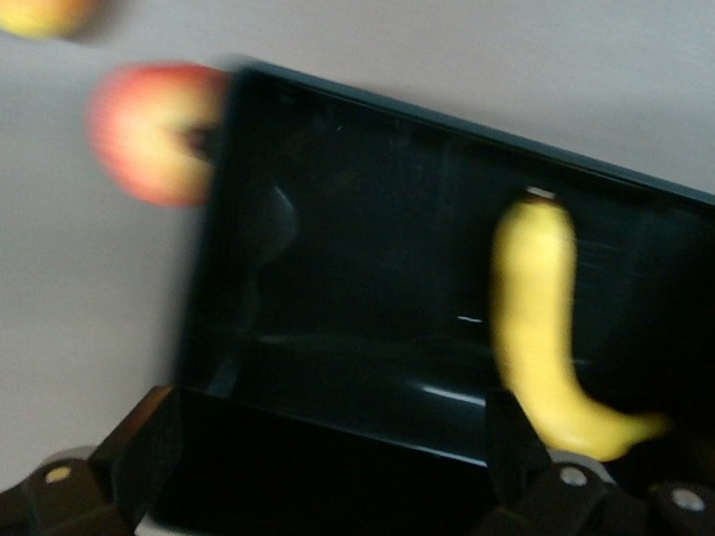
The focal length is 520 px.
- Toward which side of the frame must the apple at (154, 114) be moved to get to the banana? Choose left or right.
(A) right (B) left
- (A)
- To narrow the gap to the banana, which vertical direction should the gripper move in the picture?
(A) up (B) down
- (A)
- Regarding the picture, is the banana down or up from the apple?
(A) down (B) up
- (A)
- Is 320 mm of forward travel enough to carry the fingertips beyond the point where they line up with the banana?
(A) No (B) Yes
- (B)
